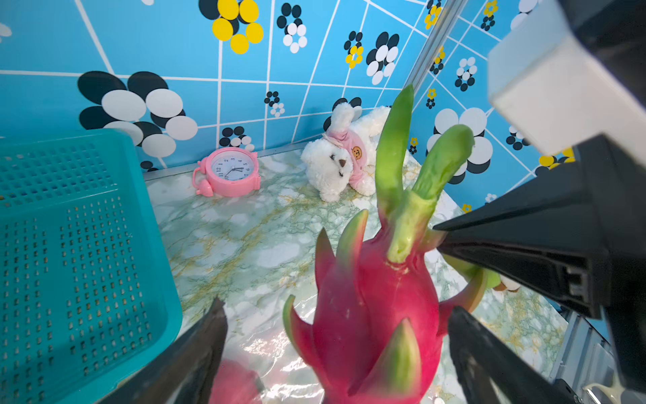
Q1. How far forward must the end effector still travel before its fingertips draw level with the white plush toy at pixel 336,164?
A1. Approx. 16.7 inches

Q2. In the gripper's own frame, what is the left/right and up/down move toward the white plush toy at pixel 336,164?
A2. Right 0.3 inches, down 3.8 inches

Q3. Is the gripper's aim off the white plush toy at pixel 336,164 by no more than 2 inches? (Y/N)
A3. N

